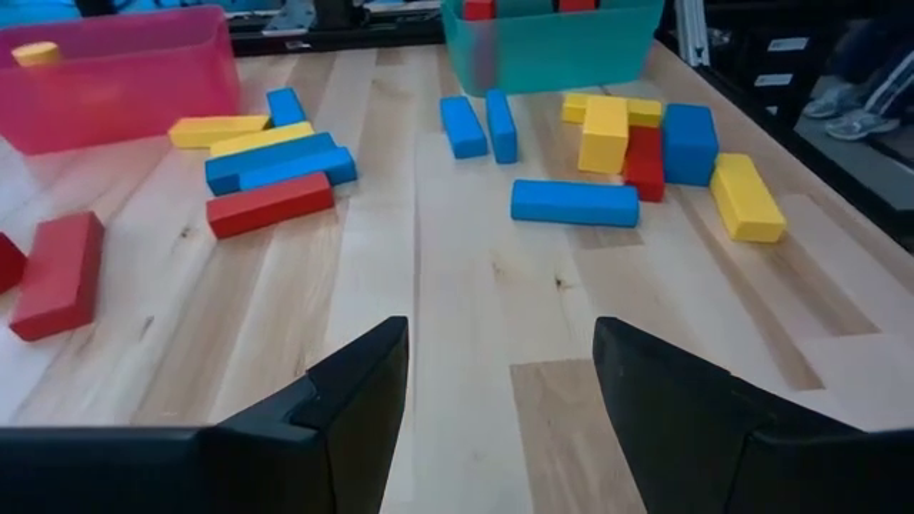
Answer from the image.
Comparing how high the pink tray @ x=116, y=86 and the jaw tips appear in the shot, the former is higher.
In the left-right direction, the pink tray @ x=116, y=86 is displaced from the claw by 28.0 centimetres to the left.
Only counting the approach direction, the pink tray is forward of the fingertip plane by 28.3 centimetres.
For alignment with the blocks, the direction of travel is right.
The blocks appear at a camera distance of 27.6 centimetres.
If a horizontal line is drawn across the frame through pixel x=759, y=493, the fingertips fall above it.
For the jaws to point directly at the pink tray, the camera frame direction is up.
